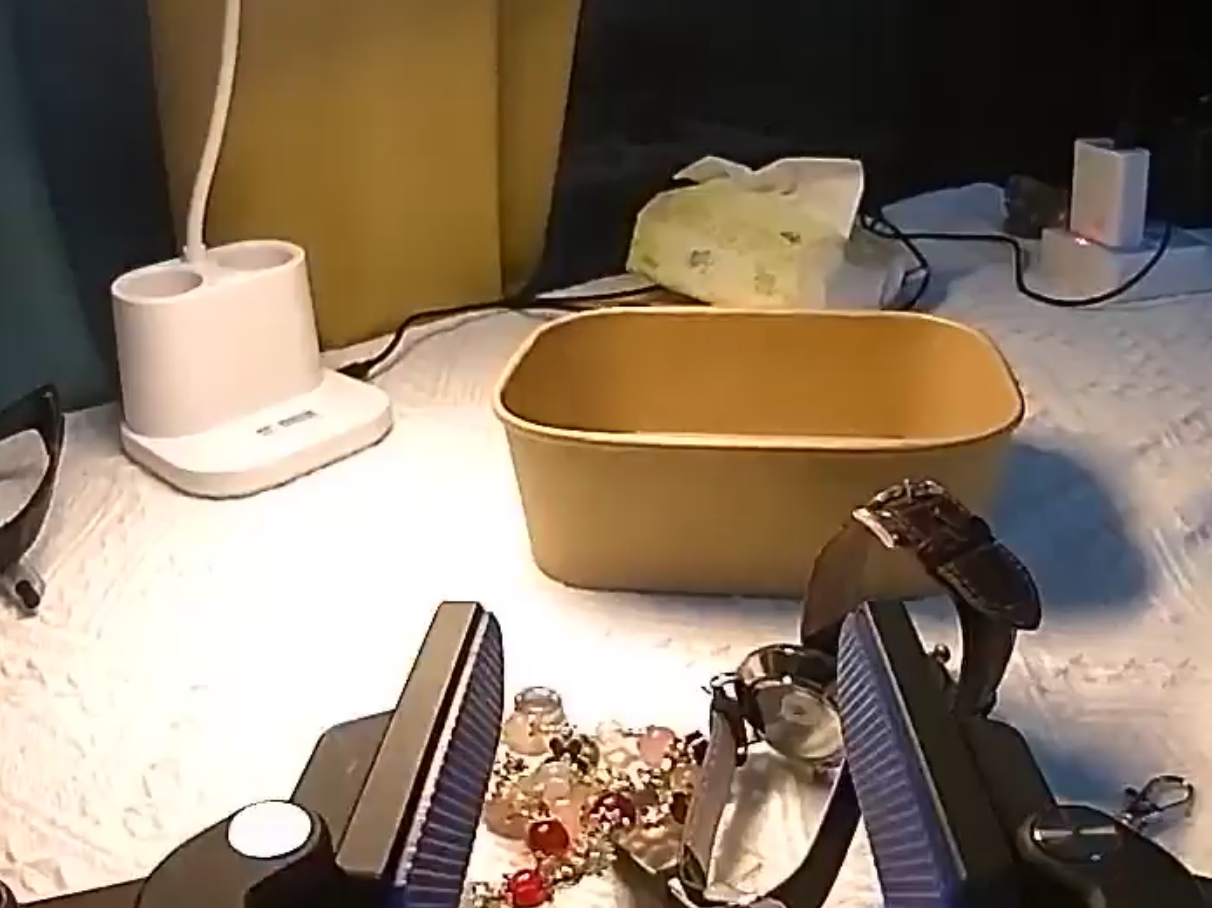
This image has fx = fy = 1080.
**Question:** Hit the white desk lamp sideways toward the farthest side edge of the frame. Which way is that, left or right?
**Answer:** right

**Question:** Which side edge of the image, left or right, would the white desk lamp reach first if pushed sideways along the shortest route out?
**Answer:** left

